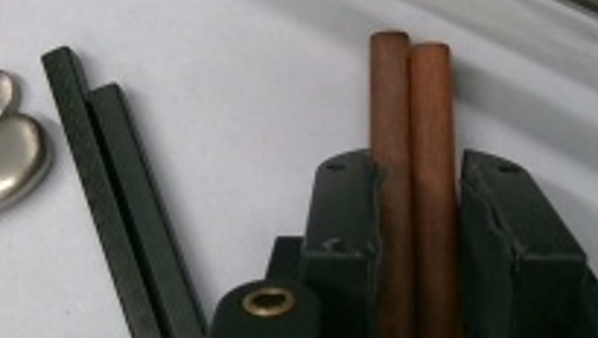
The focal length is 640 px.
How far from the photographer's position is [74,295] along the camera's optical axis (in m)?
0.118

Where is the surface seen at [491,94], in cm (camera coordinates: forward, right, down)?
(12.0, 3.7, -1.4)

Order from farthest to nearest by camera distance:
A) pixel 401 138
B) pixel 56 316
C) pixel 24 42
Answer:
pixel 24 42
pixel 56 316
pixel 401 138

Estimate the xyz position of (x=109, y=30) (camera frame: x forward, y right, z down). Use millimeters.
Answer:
(138, -40, -30)

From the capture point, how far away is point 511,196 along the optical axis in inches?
3.15

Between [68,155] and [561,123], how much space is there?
0.096 metres

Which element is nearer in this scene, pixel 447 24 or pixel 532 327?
pixel 532 327

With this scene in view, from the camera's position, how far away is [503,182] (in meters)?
0.084

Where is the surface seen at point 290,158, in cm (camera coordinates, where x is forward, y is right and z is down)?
(12.1, -0.1, -0.2)

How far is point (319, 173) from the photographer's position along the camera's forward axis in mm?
89

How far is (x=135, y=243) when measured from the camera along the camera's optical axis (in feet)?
0.387

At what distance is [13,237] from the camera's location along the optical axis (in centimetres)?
12.4

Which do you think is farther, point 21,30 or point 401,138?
point 21,30

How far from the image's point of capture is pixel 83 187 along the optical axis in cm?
12.2

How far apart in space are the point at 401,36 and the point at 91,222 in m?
0.069

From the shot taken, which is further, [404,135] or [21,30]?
[21,30]

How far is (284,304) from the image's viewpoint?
6.8 cm

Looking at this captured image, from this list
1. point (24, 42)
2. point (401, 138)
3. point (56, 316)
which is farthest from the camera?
point (24, 42)

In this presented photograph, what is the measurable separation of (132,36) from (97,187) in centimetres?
3.5

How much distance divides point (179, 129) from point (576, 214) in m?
0.077

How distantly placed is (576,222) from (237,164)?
6.3cm

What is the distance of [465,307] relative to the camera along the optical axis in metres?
0.086
